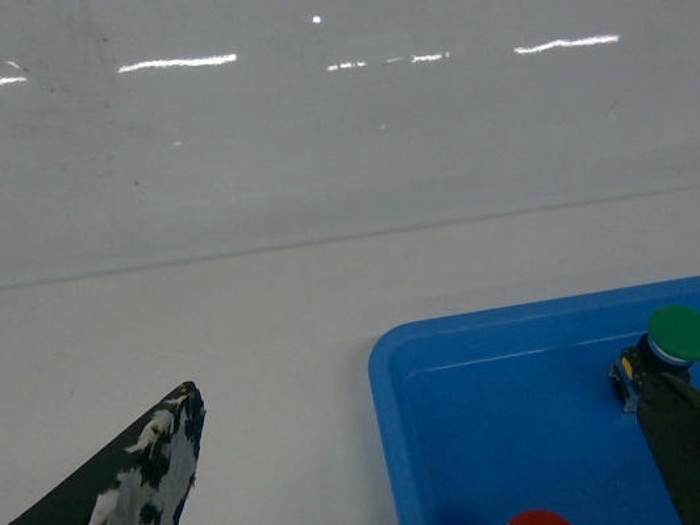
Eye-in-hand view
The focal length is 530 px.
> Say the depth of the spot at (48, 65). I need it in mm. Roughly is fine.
398
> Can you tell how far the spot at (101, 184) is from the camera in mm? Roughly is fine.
442
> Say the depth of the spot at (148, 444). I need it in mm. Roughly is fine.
80
